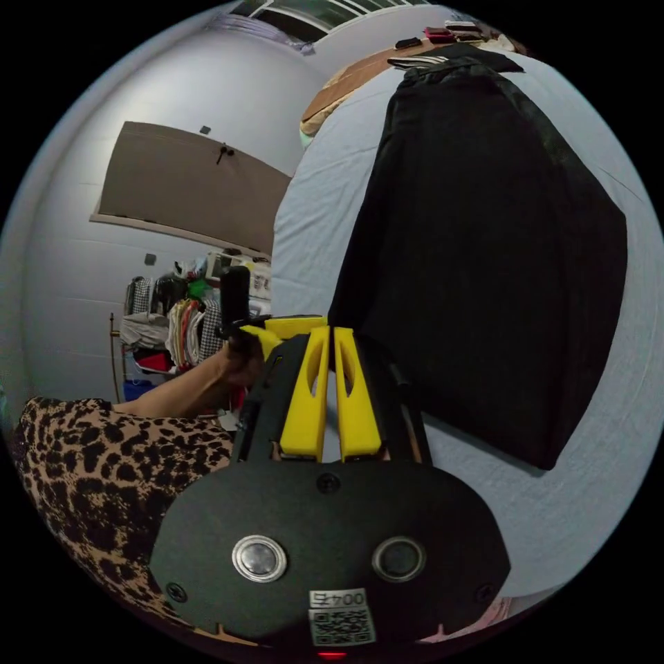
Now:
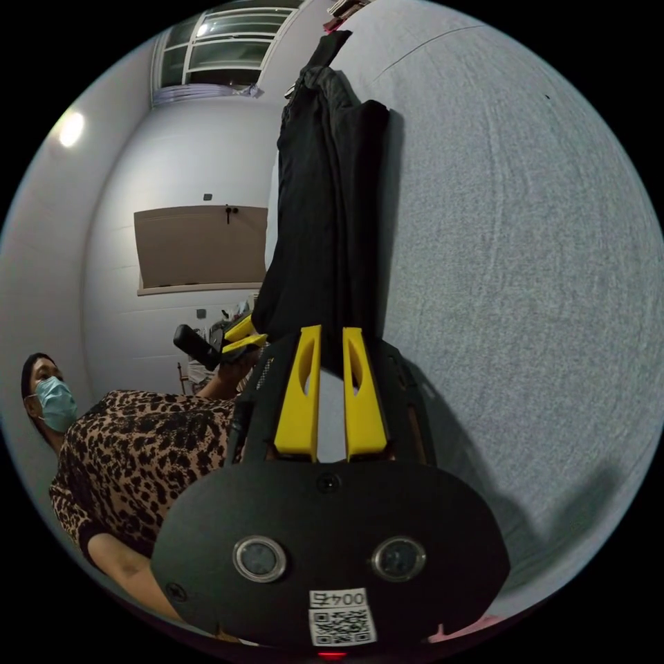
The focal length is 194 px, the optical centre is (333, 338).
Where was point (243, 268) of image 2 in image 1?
[213, 219]
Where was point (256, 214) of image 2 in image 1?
[250, 164]
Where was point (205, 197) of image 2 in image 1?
[203, 129]
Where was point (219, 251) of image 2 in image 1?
[194, 192]
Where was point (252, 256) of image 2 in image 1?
[229, 210]
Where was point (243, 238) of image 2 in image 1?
[227, 186]
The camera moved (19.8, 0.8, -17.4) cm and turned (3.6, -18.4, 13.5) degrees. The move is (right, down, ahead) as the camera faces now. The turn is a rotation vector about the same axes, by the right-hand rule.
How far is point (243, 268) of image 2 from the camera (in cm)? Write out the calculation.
Match in image 1: (213, 219)
Lens distortion: too large to triangulate
Estimated depth ≈ 209.1 cm
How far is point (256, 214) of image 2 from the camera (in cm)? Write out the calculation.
Match in image 1: (250, 164)
Lens distortion: too large to triangulate
Estimated depth ≈ 173.8 cm
